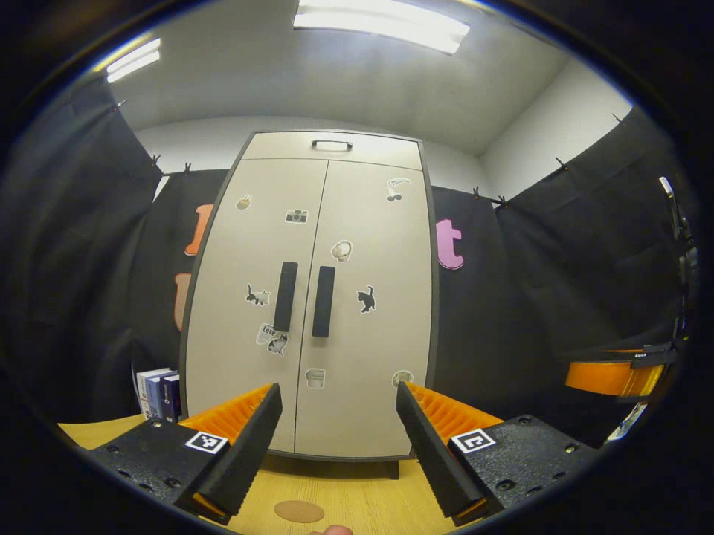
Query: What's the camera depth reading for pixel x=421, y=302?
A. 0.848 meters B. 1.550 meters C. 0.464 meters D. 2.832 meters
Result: C
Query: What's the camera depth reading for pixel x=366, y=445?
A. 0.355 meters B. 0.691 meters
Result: A
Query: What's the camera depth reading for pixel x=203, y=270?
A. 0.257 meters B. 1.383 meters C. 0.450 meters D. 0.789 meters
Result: C
